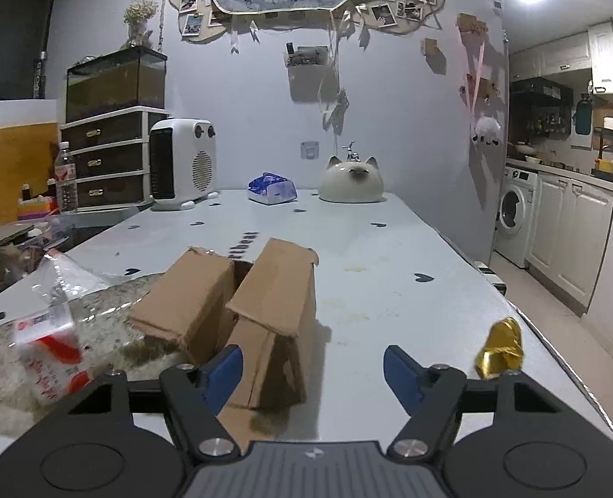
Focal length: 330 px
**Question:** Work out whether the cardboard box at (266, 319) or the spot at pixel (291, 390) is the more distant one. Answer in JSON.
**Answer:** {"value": "spot at pixel (291, 390)"}

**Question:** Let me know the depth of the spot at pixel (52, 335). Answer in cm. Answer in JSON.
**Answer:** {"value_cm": 16.5}

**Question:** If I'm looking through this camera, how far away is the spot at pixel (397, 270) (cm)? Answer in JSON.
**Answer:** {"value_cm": 42.5}

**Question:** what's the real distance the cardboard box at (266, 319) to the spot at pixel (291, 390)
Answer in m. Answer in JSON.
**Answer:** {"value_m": 0.062}

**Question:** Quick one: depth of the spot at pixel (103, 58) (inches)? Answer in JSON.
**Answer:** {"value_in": 29.4}

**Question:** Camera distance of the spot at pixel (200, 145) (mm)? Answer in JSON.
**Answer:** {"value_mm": 824}

